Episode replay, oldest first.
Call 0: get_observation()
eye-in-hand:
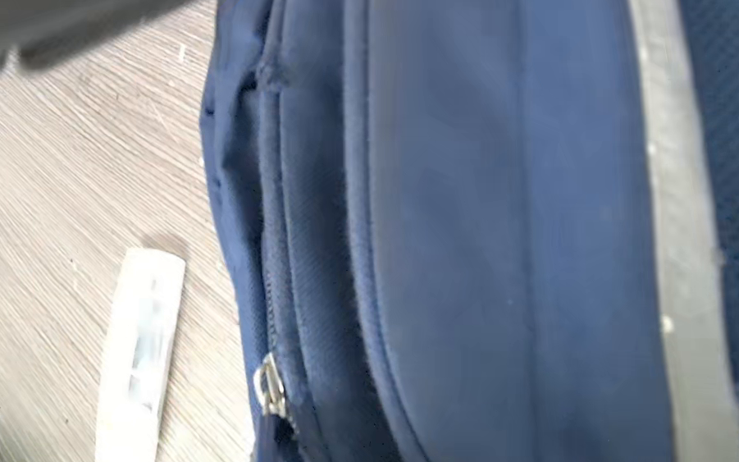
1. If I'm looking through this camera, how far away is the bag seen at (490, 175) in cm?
11.0
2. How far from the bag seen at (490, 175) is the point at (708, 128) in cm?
3.6
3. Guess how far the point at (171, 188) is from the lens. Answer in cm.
31.8
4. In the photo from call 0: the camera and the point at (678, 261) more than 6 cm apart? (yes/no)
Yes
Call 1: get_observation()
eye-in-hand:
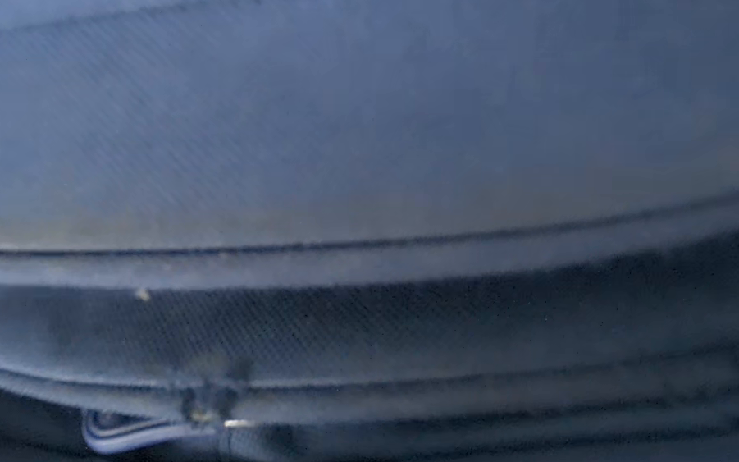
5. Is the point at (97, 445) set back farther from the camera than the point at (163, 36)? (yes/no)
Yes
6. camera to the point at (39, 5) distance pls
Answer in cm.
6.2
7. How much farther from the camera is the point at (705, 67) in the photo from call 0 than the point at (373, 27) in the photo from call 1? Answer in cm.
5.0
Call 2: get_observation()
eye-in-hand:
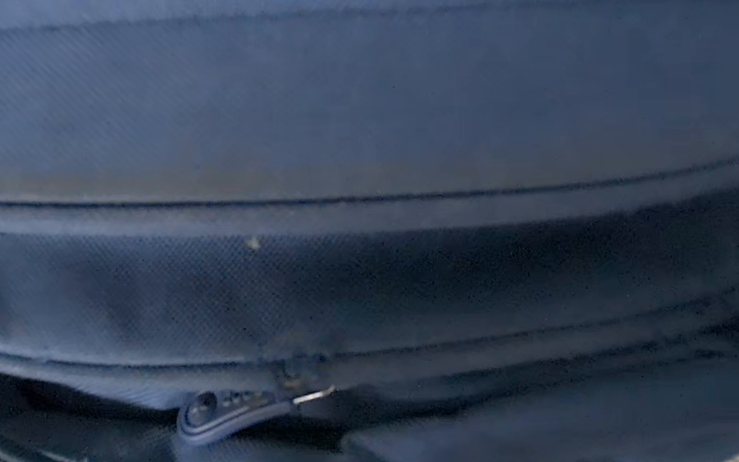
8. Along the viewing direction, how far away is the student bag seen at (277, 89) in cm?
8.4
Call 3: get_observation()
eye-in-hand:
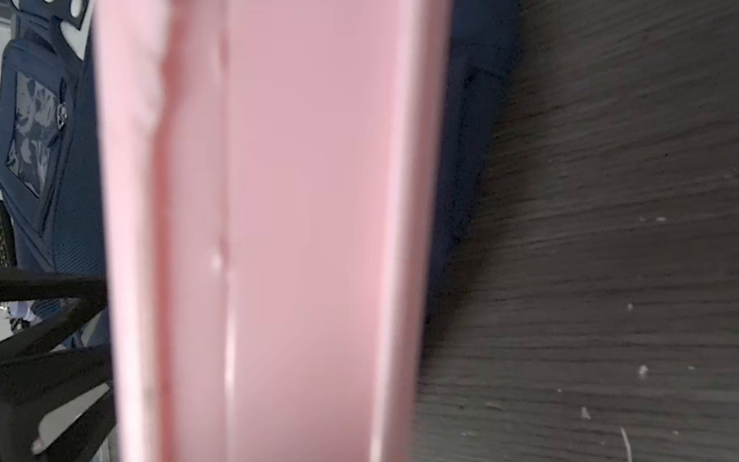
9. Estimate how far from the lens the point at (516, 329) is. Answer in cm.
20.3
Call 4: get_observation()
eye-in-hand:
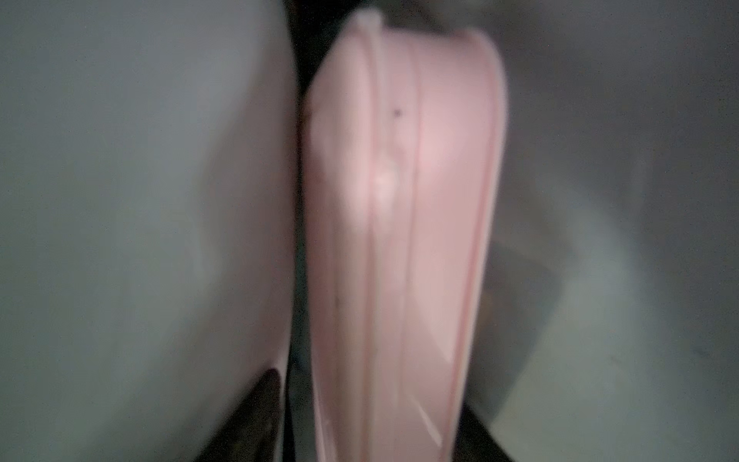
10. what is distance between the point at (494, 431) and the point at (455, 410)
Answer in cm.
4.0
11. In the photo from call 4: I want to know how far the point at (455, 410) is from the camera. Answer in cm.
7.1
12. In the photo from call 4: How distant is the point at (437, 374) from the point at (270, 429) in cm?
5.9
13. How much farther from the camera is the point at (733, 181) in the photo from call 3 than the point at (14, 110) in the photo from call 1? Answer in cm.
10.2
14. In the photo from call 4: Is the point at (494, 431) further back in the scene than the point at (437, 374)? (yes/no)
Yes
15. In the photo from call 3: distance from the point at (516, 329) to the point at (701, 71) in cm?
8.9
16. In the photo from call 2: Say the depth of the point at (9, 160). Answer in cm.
8.0
